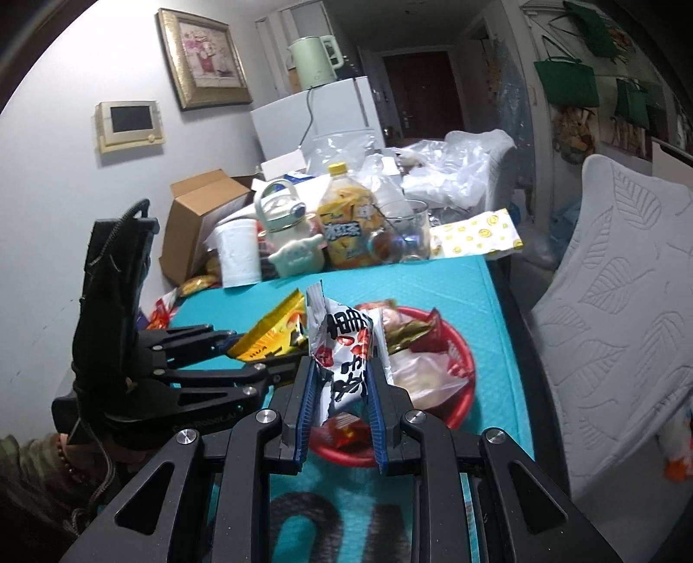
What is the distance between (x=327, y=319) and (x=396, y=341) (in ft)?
0.356

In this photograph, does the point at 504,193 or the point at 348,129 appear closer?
the point at 504,193

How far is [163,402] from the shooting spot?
96 mm

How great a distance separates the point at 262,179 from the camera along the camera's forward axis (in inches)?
28.94

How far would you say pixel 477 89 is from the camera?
83.25 inches

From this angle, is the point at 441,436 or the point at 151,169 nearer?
the point at 441,436

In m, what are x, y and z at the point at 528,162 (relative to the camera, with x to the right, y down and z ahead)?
(1.368, -0.972, 1.405)

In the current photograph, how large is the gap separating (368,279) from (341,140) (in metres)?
0.443

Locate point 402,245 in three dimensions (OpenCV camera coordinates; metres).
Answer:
(0.102, -0.083, 0.429)

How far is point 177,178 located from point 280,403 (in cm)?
84.4

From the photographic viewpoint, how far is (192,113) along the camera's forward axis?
671mm

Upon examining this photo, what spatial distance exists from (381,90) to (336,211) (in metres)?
3.543

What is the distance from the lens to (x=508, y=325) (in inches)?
10.97

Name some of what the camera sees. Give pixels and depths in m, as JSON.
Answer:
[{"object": "white snack packet", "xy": [344, 346], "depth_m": 0.125}, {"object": "cardboard box", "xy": [203, 221], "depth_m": 0.521}]

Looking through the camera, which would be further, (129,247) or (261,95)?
(261,95)

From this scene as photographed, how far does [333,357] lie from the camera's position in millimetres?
121

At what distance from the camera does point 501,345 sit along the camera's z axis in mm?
261

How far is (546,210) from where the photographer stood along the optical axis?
55.95 inches
